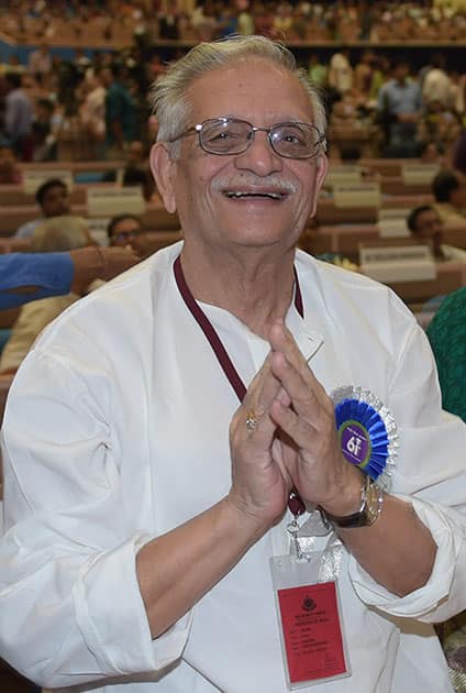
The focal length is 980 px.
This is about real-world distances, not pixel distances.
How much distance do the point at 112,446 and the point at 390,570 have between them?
0.38 metres

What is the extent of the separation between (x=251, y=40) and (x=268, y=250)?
0.30 m

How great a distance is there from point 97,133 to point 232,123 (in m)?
10.3

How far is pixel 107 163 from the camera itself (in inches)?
369

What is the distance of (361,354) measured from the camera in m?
1.41

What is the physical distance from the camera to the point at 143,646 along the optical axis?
1130mm

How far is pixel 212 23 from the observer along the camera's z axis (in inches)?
627

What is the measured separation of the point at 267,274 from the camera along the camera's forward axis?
135cm

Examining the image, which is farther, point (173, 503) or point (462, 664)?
point (462, 664)

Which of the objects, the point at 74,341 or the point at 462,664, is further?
the point at 462,664

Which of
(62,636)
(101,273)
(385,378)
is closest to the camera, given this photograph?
(62,636)

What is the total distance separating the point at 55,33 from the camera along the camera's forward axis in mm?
15805

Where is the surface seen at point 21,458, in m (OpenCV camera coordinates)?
(-0.26, 0.14, 1.19)

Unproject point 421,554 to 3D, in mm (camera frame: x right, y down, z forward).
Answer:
(238, 263, 1241)

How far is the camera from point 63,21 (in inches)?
629

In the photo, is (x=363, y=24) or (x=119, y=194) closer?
(x=119, y=194)

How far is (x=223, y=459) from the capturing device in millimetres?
1260

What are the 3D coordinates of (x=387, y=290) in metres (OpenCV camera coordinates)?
(0.24, -0.08, 1.50)

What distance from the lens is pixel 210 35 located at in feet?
50.9

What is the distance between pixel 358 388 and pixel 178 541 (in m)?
0.34

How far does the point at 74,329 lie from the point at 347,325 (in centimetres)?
40

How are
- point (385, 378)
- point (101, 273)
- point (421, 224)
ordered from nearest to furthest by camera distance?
1. point (385, 378)
2. point (101, 273)
3. point (421, 224)

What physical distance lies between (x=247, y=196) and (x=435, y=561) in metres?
0.53
